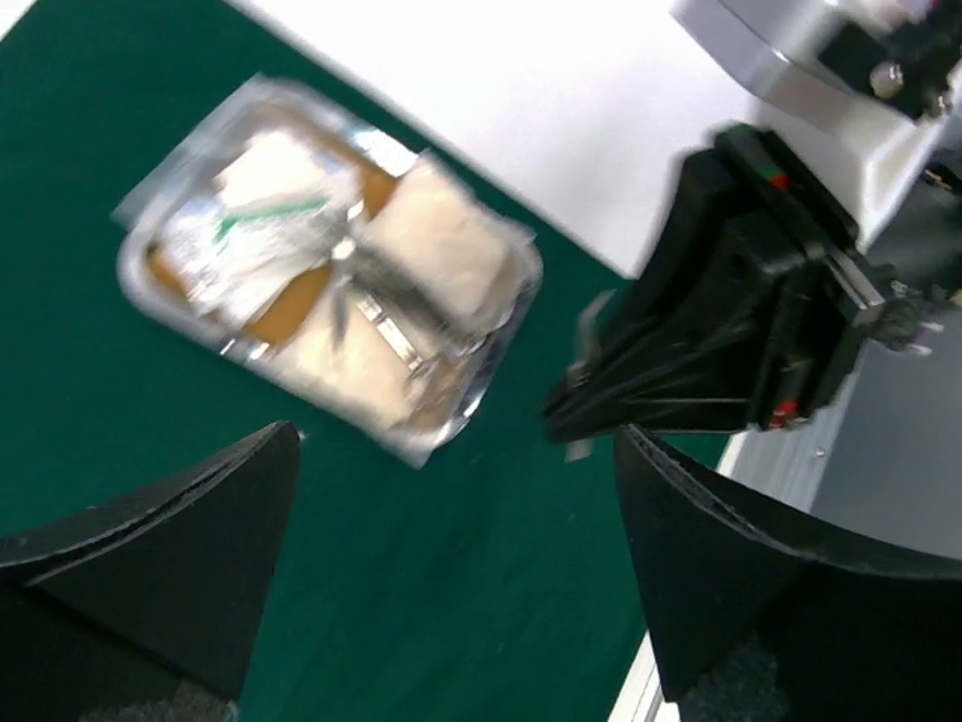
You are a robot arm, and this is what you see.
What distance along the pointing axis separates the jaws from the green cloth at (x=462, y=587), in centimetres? 6.5
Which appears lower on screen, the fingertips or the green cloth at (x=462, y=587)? the green cloth at (x=462, y=587)
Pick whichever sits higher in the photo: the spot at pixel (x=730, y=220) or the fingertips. the spot at pixel (x=730, y=220)
